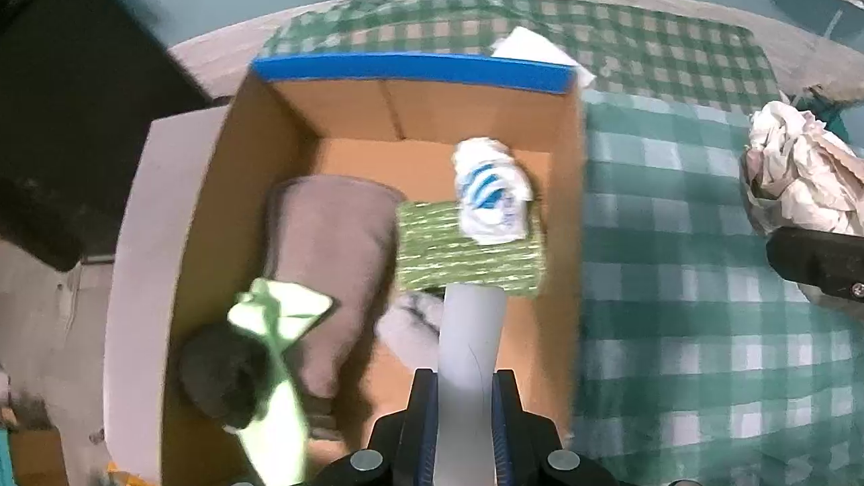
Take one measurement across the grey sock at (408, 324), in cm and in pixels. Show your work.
Actual size ≈ 5.2 cm
Opposite edges: (405, 367), (412, 291)
Apparent size = √((412 − 405)² + (367 − 291)²) = 76 px
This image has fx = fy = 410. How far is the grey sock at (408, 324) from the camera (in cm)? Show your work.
Distance from the camera = focal length × actual size / apparent size = 410 × 5.2 / 76 = 28.1 cm
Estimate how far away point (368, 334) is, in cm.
30.4
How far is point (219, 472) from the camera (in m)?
0.242
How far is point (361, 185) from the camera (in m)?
0.315
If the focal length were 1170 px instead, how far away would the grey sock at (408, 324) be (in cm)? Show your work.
Distance from the camera = focal length × actual size / apparent size = 1170 × 5.2 / 76 = 80.1 cm
